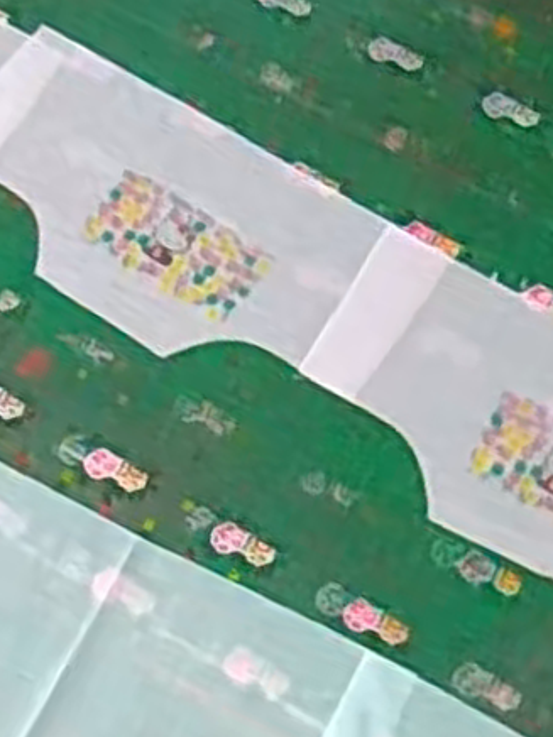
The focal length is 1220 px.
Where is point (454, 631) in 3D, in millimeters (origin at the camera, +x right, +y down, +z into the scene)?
(88, 130, 598)

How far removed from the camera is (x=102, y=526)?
2.015 ft

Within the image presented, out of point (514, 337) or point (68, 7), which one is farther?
point (68, 7)

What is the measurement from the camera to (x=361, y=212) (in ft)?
2.239

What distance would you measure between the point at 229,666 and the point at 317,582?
61 millimetres

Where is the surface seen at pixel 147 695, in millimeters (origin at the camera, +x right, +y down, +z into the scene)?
(-62, 158, 582)

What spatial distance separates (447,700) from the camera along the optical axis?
1.913 ft

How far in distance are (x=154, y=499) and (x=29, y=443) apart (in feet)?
0.239

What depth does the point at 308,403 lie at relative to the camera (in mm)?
644

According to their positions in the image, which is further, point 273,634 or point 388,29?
point 388,29

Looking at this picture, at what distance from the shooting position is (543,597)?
1.983 ft

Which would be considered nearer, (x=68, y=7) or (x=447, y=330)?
(x=447, y=330)

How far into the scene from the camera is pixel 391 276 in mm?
669

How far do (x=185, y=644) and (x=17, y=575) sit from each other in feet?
0.296

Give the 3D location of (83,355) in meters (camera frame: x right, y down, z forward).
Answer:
(-0.103, -0.007, 0.653)

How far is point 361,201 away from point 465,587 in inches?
8.78

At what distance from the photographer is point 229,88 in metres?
0.719

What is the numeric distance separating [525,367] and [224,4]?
288 millimetres

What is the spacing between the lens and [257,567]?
0.612 metres

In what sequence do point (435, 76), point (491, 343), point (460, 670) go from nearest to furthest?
point (460, 670)
point (491, 343)
point (435, 76)

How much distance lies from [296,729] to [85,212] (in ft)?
0.999

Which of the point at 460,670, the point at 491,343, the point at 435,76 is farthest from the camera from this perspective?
the point at 435,76

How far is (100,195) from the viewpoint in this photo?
2.254 feet
